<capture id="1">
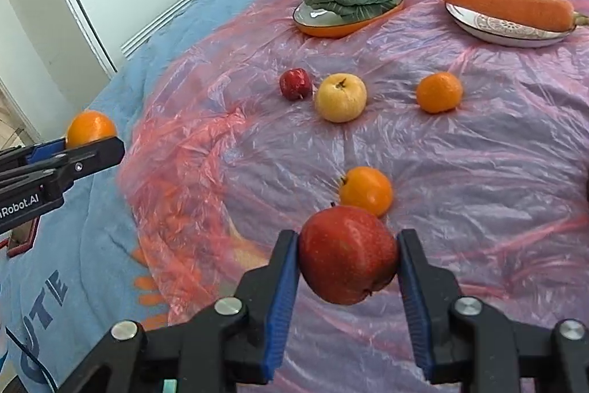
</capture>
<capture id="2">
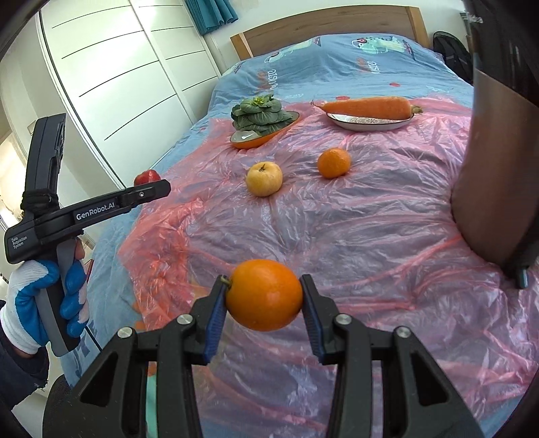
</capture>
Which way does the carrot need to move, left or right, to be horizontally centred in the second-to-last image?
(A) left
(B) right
A

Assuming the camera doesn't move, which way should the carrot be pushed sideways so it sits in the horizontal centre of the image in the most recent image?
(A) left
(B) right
A

